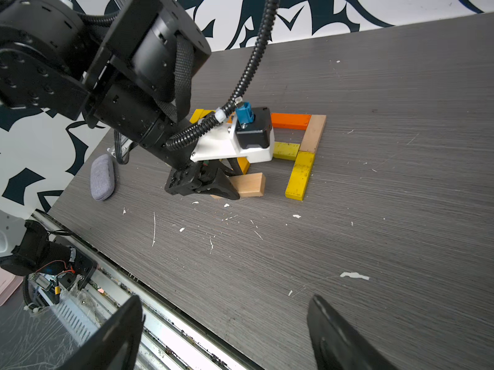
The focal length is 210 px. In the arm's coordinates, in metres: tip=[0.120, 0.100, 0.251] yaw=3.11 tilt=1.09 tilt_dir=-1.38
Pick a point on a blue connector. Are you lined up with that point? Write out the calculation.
Blue connector: at (244, 112)
Going straight down, the gripper lands at: (300, 324)
Gap right in the image ≈ 0.004 m
Gap up in the image ≈ 0.149 m
Image right, in the arm's axes = (cos(yaw), sin(yaw)) = (cos(3.11), sin(3.11)) = (-1.000, 0.032)
Image up, in the arm's axes = (-sin(yaw), cos(yaw)) = (-0.032, -1.000)
Move = gap right × image right + gap up × image up = 0.004 × (-1.000, 0.032) + 0.149 × (-0.032, -1.000) = (-0.009, -0.149) m
Target = tip + move = (0.120, 0.100) + (-0.009, -0.149) = (0.111, -0.049) m
Distance to move = √((-0.009)² + (-0.149)²) = 0.149 m
Lined up (within 0.02 m)? 0.149 ≥ 0.02, so no
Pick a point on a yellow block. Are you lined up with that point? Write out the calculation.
Yellow block: at (304, 161)
Going straight down, the gripper lands at: (300, 324)
Gap right in the image ≈ 0.052 m
Gap up in the image ≈ 0.235 m
Image right, in the arm's axes = (cos(yaw), sin(yaw)) = (cos(3.11), sin(3.11)) = (-1.000, 0.032)
Image up, in the arm's axes = (-sin(yaw), cos(yaw)) = (-0.032, -1.000)
Move = gap right × image right + gap up × image up = 0.052 × (-1.000, 0.032) + 0.235 × (-0.032, -1.000) = (-0.060, -0.233) m
Target = tip + move = (0.120, 0.100) + (-0.060, -0.233) = (0.060, -0.133) m
Distance to move = √((-0.060)² + (-0.233)²) = 0.241 m
Lined up (within 0.02 m)? 0.241 ≥ 0.02, so no
